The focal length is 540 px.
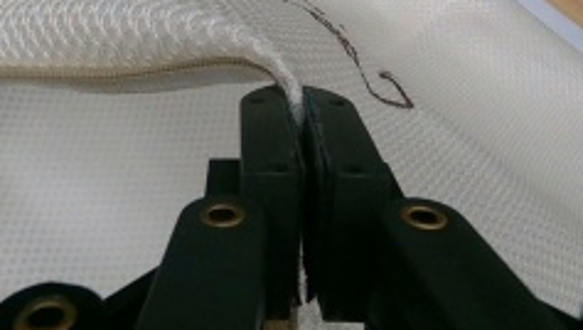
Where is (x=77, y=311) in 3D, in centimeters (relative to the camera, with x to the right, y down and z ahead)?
(-2.4, 1.7, 6.0)

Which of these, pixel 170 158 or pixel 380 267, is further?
pixel 170 158

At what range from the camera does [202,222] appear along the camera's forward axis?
7.2 centimetres

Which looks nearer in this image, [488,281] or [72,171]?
[488,281]

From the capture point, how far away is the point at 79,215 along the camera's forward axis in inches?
8.48

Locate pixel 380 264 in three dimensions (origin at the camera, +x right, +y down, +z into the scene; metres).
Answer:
(0.012, 0.013, 0.076)

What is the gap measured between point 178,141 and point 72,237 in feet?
0.195

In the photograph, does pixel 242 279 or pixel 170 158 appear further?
pixel 170 158

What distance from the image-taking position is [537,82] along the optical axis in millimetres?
300

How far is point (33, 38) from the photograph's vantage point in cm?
14.8

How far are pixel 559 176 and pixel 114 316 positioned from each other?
269mm

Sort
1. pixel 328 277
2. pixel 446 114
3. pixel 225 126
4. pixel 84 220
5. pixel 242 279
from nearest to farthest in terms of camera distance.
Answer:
pixel 242 279 < pixel 328 277 < pixel 84 220 < pixel 225 126 < pixel 446 114

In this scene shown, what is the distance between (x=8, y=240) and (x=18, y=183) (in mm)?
23

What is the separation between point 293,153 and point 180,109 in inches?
6.29

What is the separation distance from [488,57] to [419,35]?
4.0cm

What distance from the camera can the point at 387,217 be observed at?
2.96 inches

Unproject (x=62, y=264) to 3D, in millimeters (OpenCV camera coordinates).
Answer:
(-90, 39, 206)

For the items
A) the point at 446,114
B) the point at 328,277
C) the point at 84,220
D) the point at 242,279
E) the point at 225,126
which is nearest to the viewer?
the point at 242,279

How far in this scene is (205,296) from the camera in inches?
2.37

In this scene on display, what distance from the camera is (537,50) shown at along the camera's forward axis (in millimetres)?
306

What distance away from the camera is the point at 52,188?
0.216 meters

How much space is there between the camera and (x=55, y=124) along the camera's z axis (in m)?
0.224

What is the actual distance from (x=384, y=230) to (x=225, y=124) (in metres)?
0.175
